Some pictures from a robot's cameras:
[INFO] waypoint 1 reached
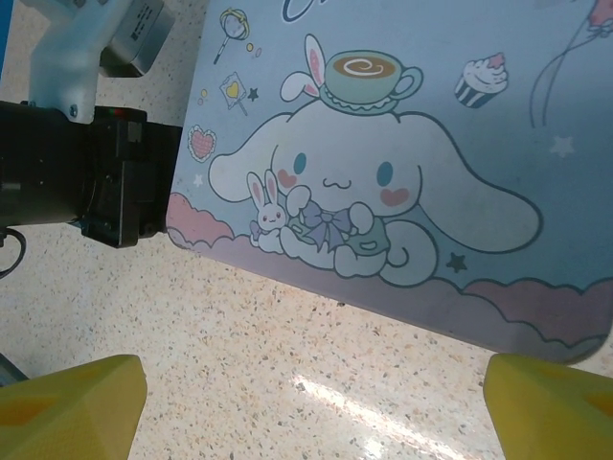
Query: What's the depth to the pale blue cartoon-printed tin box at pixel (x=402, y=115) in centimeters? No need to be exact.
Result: 12 centimetres
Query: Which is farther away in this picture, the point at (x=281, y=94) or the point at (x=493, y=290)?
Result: the point at (x=281, y=94)
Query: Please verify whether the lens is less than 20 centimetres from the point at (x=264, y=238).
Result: yes
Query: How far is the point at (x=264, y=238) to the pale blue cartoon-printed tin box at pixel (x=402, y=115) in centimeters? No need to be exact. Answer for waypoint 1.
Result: 7 centimetres
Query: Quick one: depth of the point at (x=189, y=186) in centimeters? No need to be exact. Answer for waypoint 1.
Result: 18 centimetres
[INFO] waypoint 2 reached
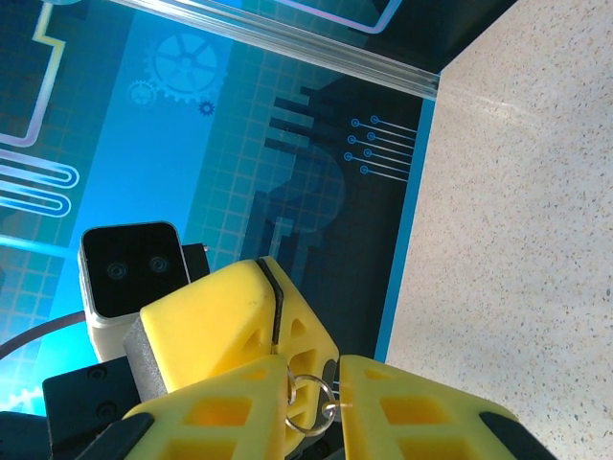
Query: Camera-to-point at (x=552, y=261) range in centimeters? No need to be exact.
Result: 36 centimetres
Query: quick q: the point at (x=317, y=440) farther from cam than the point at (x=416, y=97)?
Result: no
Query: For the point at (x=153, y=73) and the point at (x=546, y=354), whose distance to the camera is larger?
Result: the point at (x=153, y=73)
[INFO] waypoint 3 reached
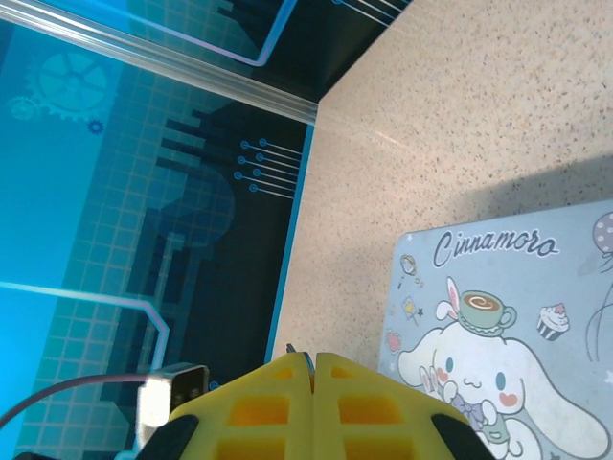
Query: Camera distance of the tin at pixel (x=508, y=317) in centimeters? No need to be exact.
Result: 18 centimetres
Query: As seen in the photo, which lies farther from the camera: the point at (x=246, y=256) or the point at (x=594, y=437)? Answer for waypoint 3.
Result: the point at (x=246, y=256)
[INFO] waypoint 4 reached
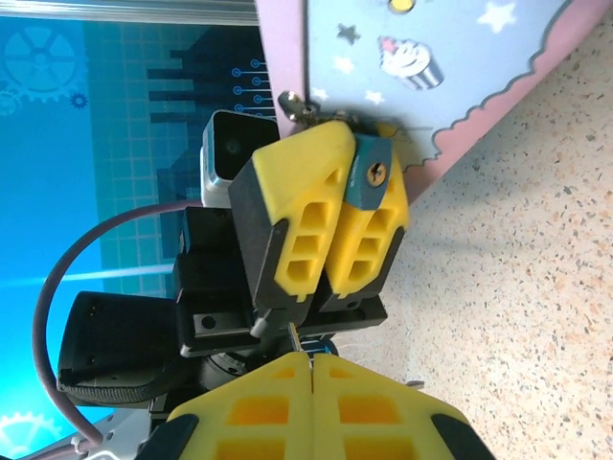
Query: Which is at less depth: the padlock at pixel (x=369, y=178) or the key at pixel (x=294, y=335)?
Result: the padlock
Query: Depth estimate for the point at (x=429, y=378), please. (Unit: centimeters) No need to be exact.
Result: 33 centimetres
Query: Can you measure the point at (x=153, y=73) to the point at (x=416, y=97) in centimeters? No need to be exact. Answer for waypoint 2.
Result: 54 centimetres
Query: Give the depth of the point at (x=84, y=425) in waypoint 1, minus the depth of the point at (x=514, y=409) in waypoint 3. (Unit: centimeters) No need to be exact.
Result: -10 centimetres
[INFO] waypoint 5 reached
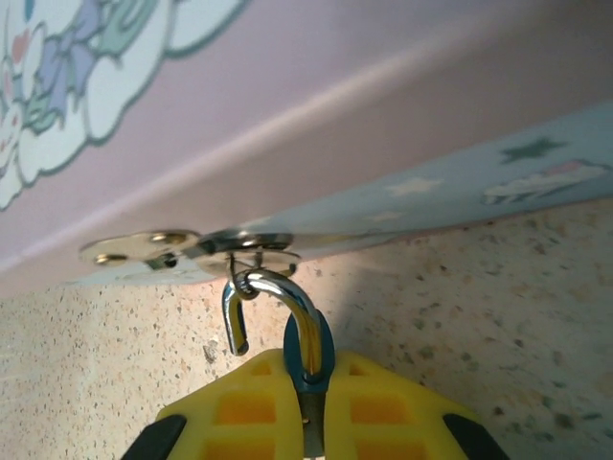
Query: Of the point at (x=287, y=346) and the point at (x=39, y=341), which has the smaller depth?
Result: the point at (x=287, y=346)
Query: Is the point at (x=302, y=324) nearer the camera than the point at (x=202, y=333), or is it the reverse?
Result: the point at (x=302, y=324)
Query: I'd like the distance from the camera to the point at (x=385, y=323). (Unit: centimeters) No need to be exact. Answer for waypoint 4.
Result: 42 centimetres
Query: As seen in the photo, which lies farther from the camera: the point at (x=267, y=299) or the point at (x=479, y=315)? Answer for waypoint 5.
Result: the point at (x=267, y=299)
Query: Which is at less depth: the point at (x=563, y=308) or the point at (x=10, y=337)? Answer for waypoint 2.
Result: the point at (x=563, y=308)
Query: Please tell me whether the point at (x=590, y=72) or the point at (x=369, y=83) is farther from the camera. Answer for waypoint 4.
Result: the point at (x=590, y=72)
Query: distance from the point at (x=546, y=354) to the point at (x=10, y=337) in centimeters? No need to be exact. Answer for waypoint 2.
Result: 79 centimetres
